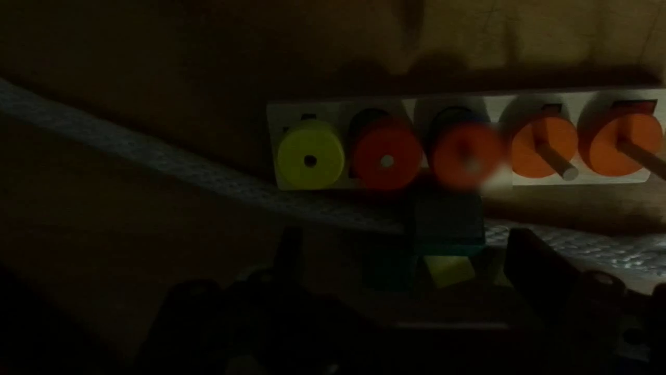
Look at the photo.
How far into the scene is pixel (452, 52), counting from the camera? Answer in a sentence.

The estimated depth of pixel (452, 52) from the camera is 20.4 centimetres.

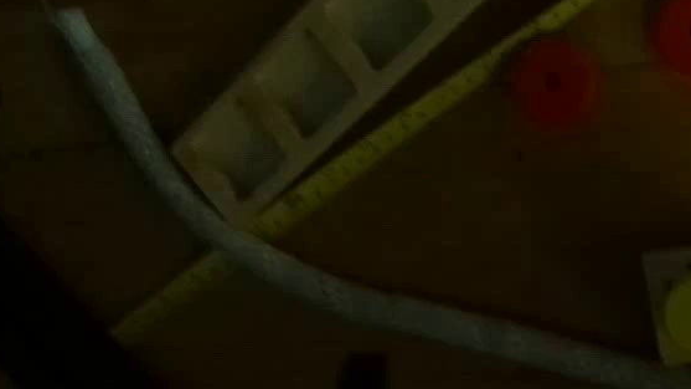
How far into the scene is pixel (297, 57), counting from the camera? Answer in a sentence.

The estimated depth of pixel (297, 57) from the camera is 46.4 centimetres.

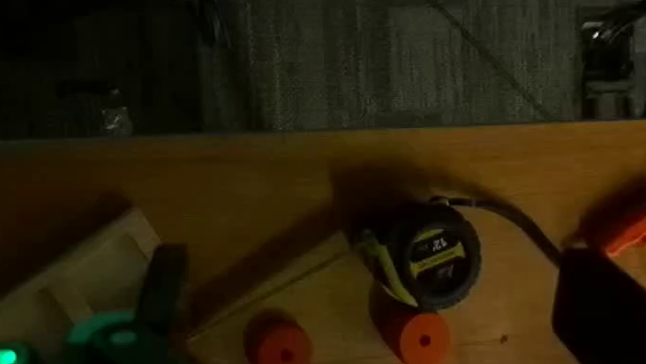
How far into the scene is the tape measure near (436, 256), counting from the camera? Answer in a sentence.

The estimated depth of the tape measure near (436, 256) from the camera is 41.5 centimetres.

